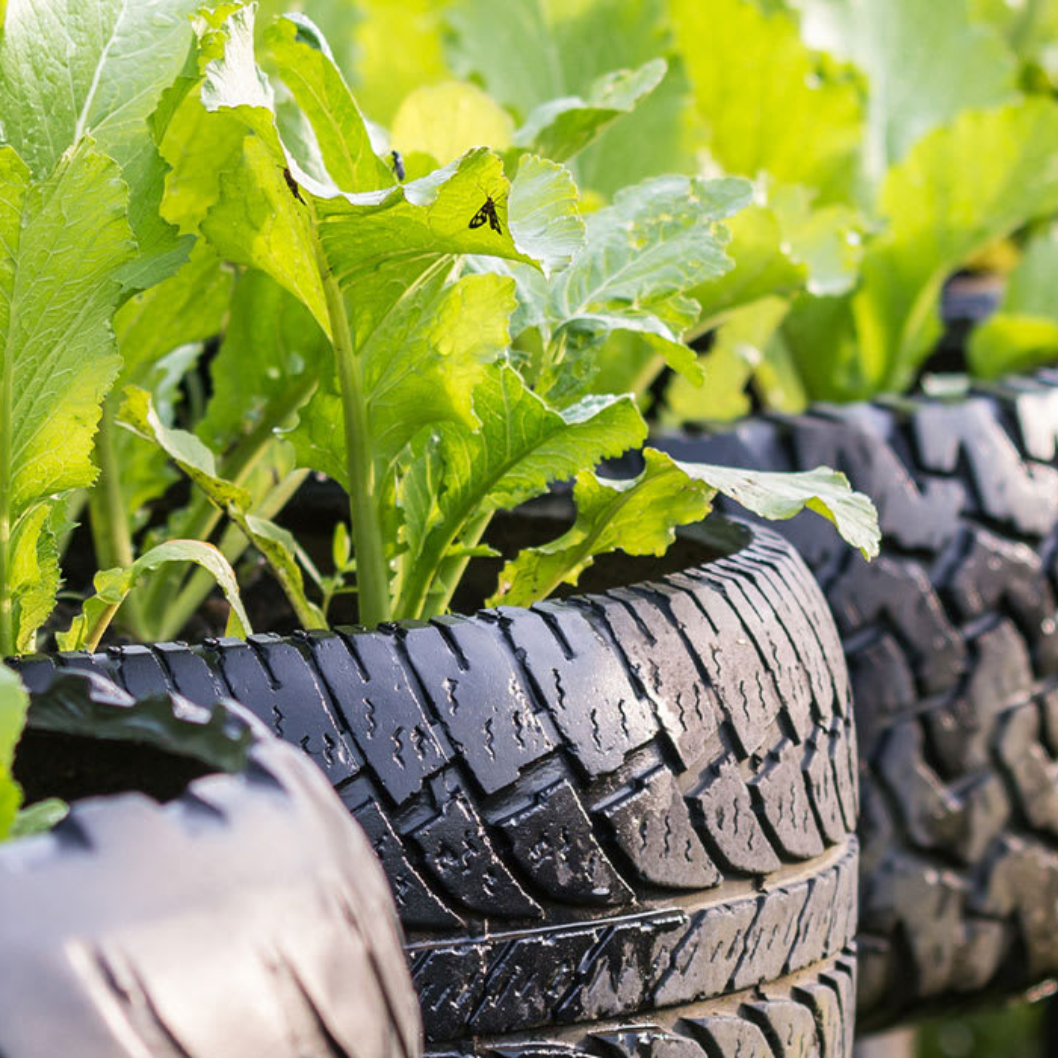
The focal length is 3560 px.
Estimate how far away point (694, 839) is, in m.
1.038
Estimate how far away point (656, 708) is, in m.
1.025
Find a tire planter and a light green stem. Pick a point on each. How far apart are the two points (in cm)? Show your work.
Tire planter: pixel (1013, 665), depth ≈ 131.9 cm
Light green stem: pixel (357, 461), depth ≈ 107.4 cm
Offset across the image ≈ 22.3 cm
Depth offset = 131.9 − 107.4 = 24.5 cm
Distance = √(offset across the image² + depth offset²) = √(22.3² + 24.5²) = 33.1 cm
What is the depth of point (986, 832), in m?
1.330
